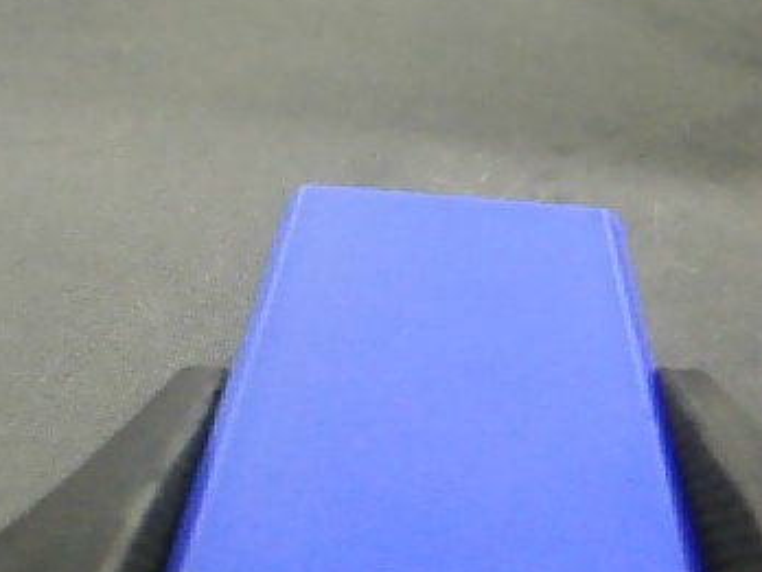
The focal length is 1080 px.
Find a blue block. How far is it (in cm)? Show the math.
Location: (434, 535)
Endpoints: (204, 461), (671, 461)
Span in pixels = 671 - 204 = 467 px
Physical span ≈ 4.4 cm
Distance from the camera = focal length × physical span / span in pixels = 1080 × 4.4 / 467 = 10.2 cm
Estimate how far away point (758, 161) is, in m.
0.654
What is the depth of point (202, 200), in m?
0.610
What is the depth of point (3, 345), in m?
0.513
